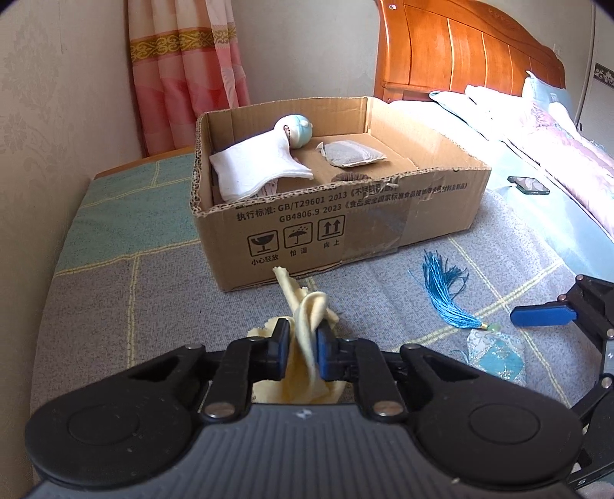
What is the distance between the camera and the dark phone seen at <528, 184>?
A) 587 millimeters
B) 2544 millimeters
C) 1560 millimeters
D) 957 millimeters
A)
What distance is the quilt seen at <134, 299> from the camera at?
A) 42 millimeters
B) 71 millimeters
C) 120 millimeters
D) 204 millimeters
D)
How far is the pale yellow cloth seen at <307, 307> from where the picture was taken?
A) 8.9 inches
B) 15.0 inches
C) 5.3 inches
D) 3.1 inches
C)
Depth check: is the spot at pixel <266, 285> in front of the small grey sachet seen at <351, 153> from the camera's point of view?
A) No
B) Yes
B)
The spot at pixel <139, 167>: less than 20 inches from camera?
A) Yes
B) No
A)
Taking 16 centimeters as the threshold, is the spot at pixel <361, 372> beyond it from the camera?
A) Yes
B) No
B)
